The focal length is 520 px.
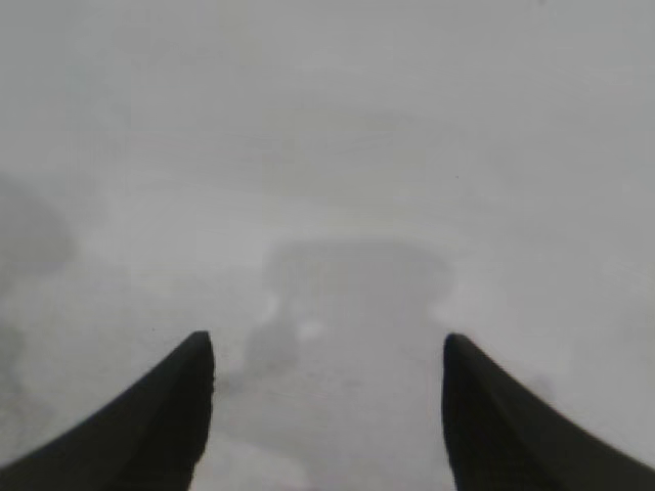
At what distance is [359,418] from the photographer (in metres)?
0.226

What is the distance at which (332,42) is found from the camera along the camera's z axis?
0.261 meters

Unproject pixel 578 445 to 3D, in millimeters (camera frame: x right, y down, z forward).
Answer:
(36, 31, 78)

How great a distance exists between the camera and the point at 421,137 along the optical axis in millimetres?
248

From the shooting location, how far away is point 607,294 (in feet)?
0.749

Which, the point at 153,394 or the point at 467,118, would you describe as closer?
the point at 153,394

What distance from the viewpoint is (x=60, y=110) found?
0.264 meters

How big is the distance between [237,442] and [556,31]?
0.788 feet

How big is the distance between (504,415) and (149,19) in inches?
10.23

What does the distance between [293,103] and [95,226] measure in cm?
11.1

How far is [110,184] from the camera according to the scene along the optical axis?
0.255 meters

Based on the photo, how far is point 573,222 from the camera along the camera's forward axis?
235mm

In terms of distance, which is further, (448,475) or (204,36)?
(204,36)

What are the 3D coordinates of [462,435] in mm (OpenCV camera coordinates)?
(27, 41, 107)

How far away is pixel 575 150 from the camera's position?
0.792ft

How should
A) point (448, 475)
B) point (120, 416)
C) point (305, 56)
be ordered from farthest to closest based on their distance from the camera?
point (305, 56), point (448, 475), point (120, 416)

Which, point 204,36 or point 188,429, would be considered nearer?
point 188,429

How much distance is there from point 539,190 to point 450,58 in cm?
7.6

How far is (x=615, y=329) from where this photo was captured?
22.5 cm

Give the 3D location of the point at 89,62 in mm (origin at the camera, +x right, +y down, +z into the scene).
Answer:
(-122, -87, 268)

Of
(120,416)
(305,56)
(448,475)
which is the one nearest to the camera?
(120,416)

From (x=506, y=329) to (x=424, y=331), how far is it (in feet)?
0.115
